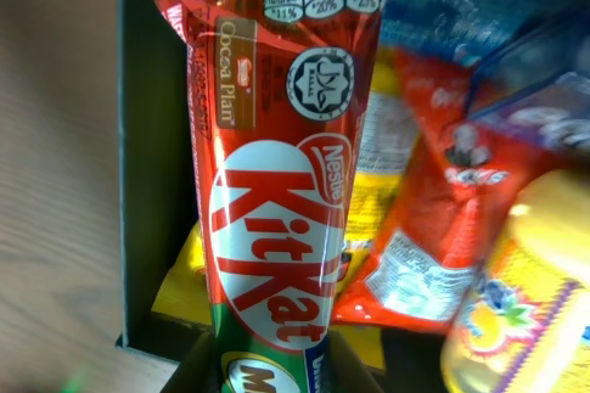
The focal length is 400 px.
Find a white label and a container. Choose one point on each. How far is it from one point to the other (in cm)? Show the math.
White label: at (417, 287), depth ≈ 15.8 cm
Container: at (550, 354), depth ≈ 12.1 cm
Offset across the image ≈ 3.0 cm
Depth offset = 15.8 − 12.1 = 3.7 cm
Straight-line distance = √(offset across the image² + depth offset²) = √(3.0² + 3.7²) = 4.8 cm
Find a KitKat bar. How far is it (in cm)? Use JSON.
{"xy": [282, 54], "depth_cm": 5.9}
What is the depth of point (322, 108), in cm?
6.1
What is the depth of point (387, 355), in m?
0.186
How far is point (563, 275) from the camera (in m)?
0.112
